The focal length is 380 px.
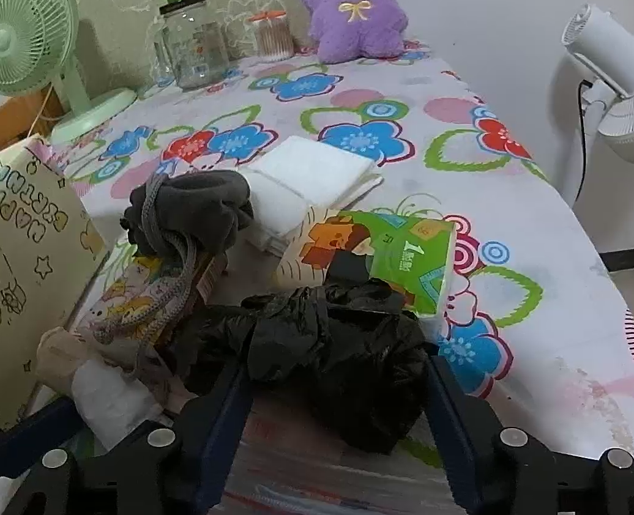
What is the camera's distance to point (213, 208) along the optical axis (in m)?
0.153

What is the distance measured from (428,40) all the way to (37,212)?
0.633 metres

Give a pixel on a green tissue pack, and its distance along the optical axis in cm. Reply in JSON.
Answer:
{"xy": [401, 260], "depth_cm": 15.1}

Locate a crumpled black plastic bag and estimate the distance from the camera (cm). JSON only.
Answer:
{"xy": [340, 358], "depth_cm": 10.6}

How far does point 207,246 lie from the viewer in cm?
15.9

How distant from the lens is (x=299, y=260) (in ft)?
0.537

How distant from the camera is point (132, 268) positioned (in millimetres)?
178

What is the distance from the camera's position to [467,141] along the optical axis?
0.857 feet

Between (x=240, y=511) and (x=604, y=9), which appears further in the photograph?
(x=604, y=9)

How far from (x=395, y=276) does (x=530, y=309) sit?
0.067 meters

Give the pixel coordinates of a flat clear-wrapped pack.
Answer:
(340, 498)

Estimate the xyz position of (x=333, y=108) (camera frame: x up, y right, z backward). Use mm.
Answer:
(142, 15, -339)

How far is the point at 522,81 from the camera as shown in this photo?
0.594 metres

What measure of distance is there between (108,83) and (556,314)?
0.793m

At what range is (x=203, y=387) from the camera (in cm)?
12.6

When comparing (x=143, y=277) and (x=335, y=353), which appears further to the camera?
(x=143, y=277)

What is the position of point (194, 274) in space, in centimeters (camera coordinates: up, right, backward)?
(-0.7, -5.3, -15.8)

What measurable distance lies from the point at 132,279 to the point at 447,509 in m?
0.168

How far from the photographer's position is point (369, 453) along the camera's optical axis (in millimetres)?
121

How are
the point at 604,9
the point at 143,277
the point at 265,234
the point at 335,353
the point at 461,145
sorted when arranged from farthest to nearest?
the point at 604,9 > the point at 461,145 > the point at 265,234 > the point at 143,277 > the point at 335,353
